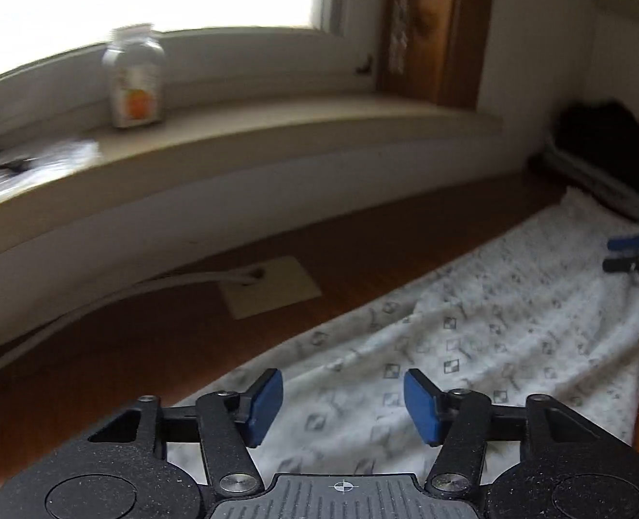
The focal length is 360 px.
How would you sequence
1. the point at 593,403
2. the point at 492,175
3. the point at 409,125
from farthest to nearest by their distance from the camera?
the point at 492,175, the point at 409,125, the point at 593,403

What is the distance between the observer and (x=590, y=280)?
29.5 cm

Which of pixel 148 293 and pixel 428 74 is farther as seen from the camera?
pixel 428 74

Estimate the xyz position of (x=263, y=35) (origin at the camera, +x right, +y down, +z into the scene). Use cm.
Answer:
(-6.1, -23.3, 32.2)

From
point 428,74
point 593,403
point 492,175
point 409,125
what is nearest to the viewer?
point 593,403

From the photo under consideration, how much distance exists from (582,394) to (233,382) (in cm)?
21.0

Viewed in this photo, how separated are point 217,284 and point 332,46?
0.995 feet

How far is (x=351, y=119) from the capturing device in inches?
10.91

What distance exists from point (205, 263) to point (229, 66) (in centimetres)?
19.8

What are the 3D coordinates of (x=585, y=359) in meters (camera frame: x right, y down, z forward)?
(0.183, 0.066, 0.194)

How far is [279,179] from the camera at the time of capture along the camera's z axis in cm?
30.9

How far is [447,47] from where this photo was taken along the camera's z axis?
1.123 ft

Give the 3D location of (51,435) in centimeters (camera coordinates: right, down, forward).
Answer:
(-15.9, 9.6, 14.9)

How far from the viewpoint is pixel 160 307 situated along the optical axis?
0.801 ft

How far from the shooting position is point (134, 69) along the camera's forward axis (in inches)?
8.67

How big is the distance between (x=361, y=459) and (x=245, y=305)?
14.2cm

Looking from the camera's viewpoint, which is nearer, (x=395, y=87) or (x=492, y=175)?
(x=395, y=87)

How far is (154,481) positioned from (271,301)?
0.20m

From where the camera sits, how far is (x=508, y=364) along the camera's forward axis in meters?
0.20

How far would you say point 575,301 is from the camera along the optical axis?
26.2 cm

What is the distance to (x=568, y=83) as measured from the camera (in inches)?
23.30

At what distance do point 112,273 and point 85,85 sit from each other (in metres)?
0.17

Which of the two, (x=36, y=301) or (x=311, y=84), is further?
(x=311, y=84)
